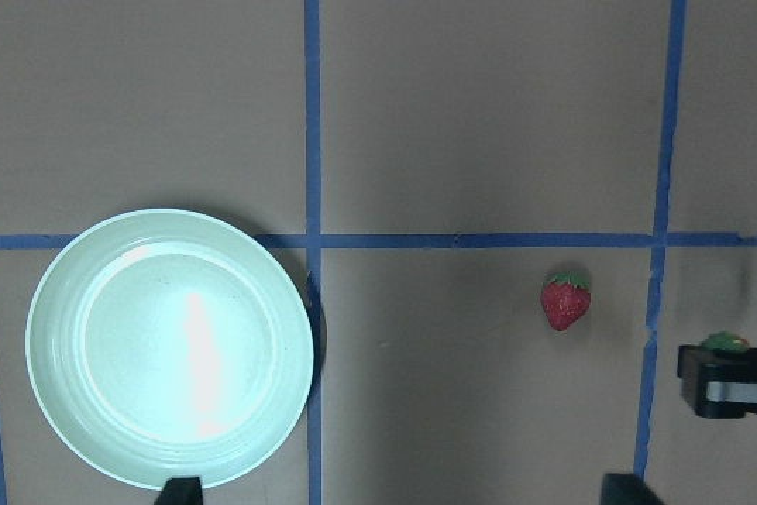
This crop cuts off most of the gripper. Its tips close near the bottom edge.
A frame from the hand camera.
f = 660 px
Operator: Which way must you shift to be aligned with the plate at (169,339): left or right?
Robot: left
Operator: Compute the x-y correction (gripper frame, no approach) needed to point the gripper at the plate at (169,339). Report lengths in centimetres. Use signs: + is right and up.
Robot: [-15, -3]
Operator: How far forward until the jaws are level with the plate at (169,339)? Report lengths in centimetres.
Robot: 31
